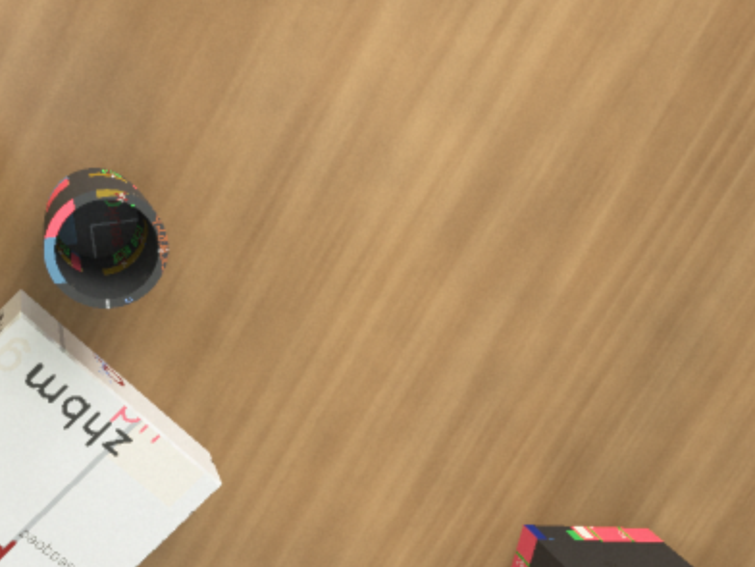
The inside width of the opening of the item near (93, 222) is 2.6 cm.
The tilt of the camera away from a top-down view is 27 deg.
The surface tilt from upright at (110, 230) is 90 deg.
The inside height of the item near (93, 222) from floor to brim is 3.8 cm.
